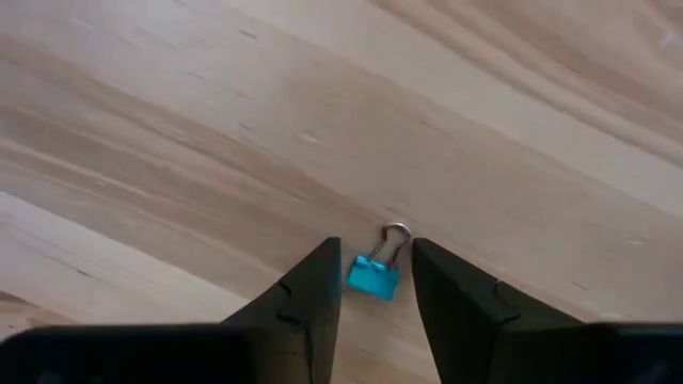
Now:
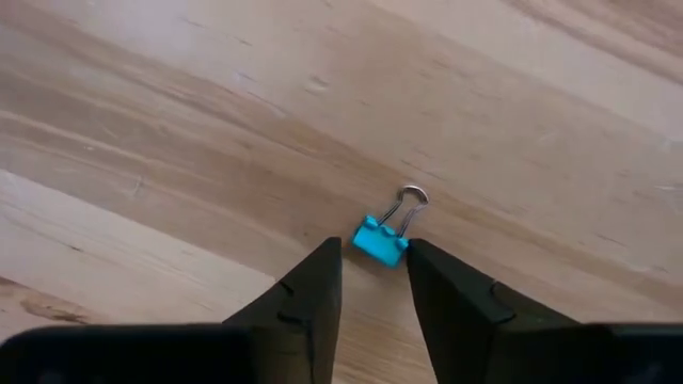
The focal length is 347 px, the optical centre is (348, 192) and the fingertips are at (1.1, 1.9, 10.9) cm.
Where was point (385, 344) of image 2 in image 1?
[375, 375]
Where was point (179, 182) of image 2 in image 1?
[180, 217]
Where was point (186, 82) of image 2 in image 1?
[189, 129]
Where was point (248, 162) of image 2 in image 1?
[243, 202]
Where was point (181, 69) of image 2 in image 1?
[185, 117]
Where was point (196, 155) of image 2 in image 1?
[197, 193]
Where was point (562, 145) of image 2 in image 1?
[535, 200]
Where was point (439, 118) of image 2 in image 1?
[420, 171]
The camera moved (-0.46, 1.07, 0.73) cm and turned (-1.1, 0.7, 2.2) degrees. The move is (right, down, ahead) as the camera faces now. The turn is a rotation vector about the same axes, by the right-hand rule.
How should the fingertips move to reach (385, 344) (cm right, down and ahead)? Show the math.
In image 1: (375, 375)
Lens distortion: small
Corrected for the turn = (375, 375) rotated by (1.1, -0.7, -2.2) degrees = (377, 365)
Parallax in y = 365 - 344 = 21 px
Pixels from centre = 365 - 192 = 173 px
Depth = (focal length * move down - pixels from centre * move ahead) / parallax = (347 * 1.07 - 173 * 0.73) / 21 = (371.29 - 126.29) / 21 = 245 / 21 = 11.7 cm
Right of the camera = (x - centre x) * depth / focal length = (385 - 348) * 11.7 / 347 = 1.2 cm
Down from the camera = (y - centre y) * depth / focal length = (344 - 192) * 11.7 / 347 = 5.1 cm
From the fingertips = (right, down, depth) - fingertips = (1.2, 5.1, 11.7) - (1.1, 1.9, 10.9) = (0.1, 3.2, 0.8) cm
Between the fingers? no
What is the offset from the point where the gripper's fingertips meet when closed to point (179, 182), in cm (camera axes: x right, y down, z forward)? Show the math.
In image 1: (180, 217)
Lens distortion: small
Corrected for the turn = (180, 217) rotated by (1.1, -0.7, -2.2) degrees = (176, 217)
Parallax in y = 217 - 182 = 35 px
Pixels from centre = 217 - 192 = 25 px
Depth = (focal length * move down - pixels from centre * move ahead) / parallax = (347 * 1.07 - 25 * 0.73) / 35 = (371.29 - 18.25) / 35 = 353.04 / 35 = 10.1 cm
Right of the camera = (x - centre x) * depth / focal length = (179 - 348) * 10.1 / 347 = -4.9 cm
Down from the camera = (y - centre y) * depth / focal length = (182 - 192) * 10.1 / 347 = -0.3 cm
From the fingertips = (right, down, depth) - fingertips = (-4.9, -0.3, 10.1) - (1.1, 1.9, 10.9) = (-6.0, -2.2, -0.8) cm
Between the fingers? no
